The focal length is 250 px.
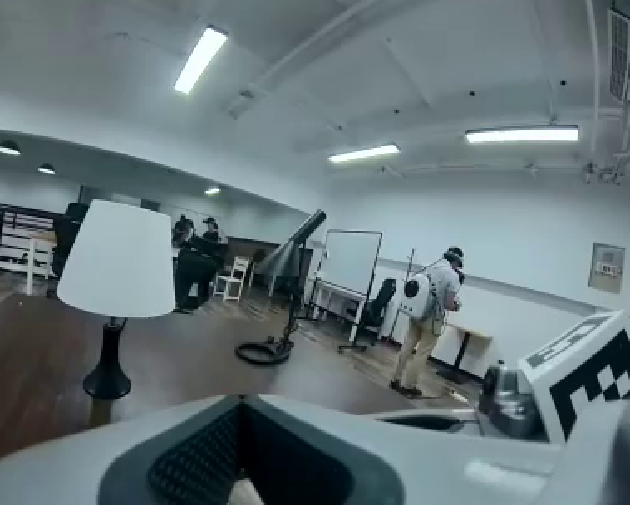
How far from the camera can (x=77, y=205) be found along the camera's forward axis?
178.8 cm

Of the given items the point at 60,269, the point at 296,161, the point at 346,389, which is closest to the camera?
the point at 346,389

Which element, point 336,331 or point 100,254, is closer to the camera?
point 100,254

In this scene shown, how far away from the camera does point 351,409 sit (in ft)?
1.961

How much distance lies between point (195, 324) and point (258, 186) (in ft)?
13.604

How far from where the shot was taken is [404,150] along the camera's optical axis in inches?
167.41

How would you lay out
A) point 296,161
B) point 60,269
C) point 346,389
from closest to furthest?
point 346,389
point 60,269
point 296,161

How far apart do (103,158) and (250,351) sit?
5.842m

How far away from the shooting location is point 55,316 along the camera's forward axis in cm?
48.2

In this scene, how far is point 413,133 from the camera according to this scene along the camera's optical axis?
142.69 inches

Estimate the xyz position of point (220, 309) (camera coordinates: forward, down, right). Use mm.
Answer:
(3694, 916, -1469)

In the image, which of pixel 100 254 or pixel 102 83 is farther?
pixel 102 83

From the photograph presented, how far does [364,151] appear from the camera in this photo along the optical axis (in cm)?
360.3

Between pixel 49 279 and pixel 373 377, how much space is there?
4.469m

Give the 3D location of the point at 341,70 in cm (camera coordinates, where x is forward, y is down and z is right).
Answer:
(282.8, -220.7, 43.6)

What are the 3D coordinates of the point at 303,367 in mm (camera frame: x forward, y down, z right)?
(777, 374, -25)

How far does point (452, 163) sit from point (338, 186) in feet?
8.051

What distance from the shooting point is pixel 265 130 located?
14.796ft

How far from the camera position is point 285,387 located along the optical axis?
0.610m

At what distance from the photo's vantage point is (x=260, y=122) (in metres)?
4.262

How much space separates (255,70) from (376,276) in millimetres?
3848

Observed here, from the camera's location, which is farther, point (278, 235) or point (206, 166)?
point (278, 235)

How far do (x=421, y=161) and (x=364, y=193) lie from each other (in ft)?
4.242
